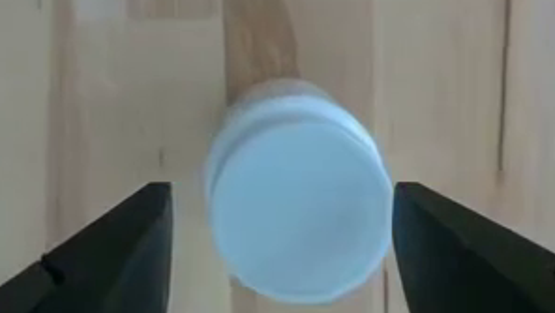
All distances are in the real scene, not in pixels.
distance between the spot at pixel (321, 197) and the spot at pixel (85, 280): 0.057 metres.
the spot at pixel (96, 302) camera range: 0.069 metres.
dist the spot at pixel (518, 186) to the spot at pixel (113, 117): 0.125 metres.
depth to the spot at pixel (113, 117): 0.182 metres.
